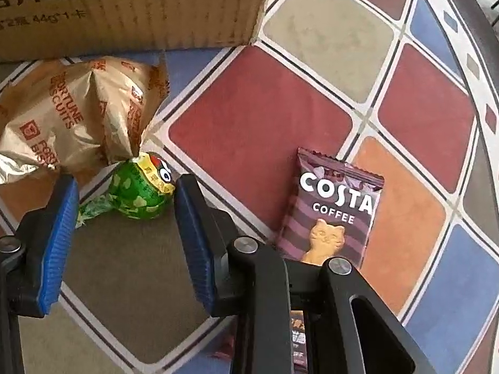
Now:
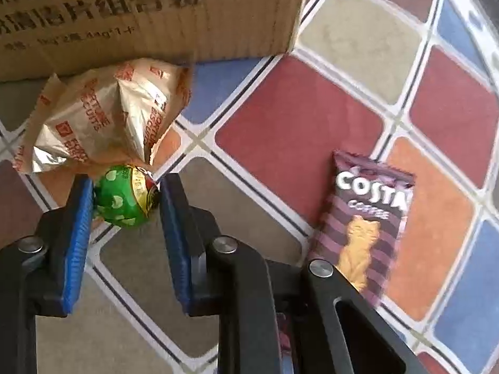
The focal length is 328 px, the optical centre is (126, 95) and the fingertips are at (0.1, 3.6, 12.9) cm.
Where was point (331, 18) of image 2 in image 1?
[298, 9]
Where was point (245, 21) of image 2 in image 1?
[205, 8]
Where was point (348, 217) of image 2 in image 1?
[311, 221]
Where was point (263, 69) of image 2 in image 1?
[222, 60]
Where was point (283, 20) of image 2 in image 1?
[247, 8]
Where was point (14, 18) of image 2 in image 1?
out of view
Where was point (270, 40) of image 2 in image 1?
[232, 29]
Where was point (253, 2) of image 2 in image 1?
out of view
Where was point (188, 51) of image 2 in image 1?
[142, 38]
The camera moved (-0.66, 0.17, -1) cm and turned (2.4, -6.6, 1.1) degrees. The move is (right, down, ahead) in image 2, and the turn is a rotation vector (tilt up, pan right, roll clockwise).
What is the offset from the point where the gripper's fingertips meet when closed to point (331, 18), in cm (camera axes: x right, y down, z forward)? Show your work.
In image 1: (298, 9)
Lens distortion: too large to triangulate
Depth ≈ 16.2 cm
Right of the camera ≈ 12.1 cm
Down from the camera ≈ -4.5 cm
From the fingertips = (right, down, depth) − fingertips = (12.1, -4.5, 16.2) − (0.1, 3.6, 12.9) = (12.0, -8.1, 3.3) cm
Between the fingers? no
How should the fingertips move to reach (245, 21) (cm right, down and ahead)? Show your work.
In image 1: (205, 8)
Lens distortion: small
Corrected for the turn = (205, 8) rotated by (-2.4, 6.6, -1.1) degrees = (244, 18)
Shift in y = 18 − 21 = -3 px, too small to triangulate
Depth ≈ 13.4 cm
Right of the camera ≈ 5.2 cm
Down from the camera ≈ -3.2 cm
From the fingertips = (right, down, depth) − fingertips = (5.2, -3.2, 13.4) − (0.1, 3.6, 12.9) = (5.1, -6.8, 0.5) cm
Between the fingers? no
